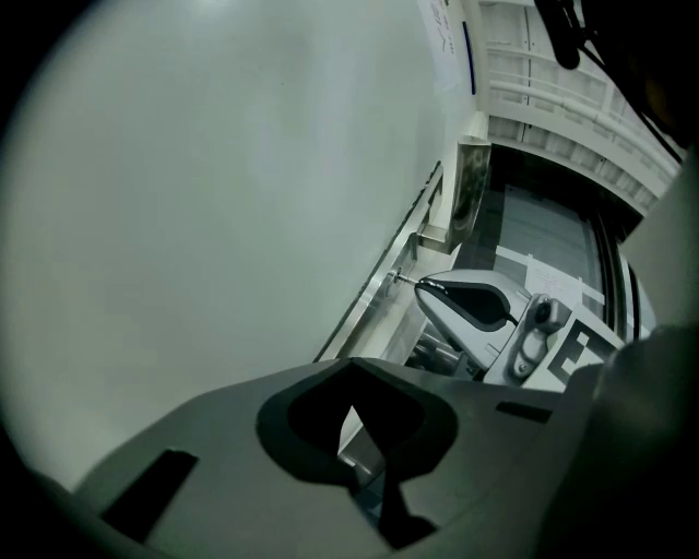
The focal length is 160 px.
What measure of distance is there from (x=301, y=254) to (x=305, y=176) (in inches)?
1.64

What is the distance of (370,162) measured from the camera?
102mm

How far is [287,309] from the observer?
0.097 metres

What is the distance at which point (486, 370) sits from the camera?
10.5 cm

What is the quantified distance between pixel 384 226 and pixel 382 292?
6.9 centimetres

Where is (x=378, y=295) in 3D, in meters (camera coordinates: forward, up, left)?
(0.170, -0.018, -0.031)

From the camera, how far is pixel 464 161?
3.61 inches

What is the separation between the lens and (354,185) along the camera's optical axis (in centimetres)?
10.0

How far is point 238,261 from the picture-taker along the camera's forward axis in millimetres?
63

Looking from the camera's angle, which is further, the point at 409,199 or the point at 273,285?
the point at 409,199

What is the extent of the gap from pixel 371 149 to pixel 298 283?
4.09 inches

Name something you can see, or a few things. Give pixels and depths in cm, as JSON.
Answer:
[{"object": "key", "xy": [405, 280], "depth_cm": 21.1}]

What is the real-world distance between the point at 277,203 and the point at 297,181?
0.58 inches

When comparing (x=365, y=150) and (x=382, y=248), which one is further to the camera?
(x=382, y=248)

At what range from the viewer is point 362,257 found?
141mm

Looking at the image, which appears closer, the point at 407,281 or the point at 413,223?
the point at 413,223

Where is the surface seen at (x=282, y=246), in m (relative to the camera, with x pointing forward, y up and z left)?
(0.078, 0.016, 0.033)

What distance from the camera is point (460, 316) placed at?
0.132 meters
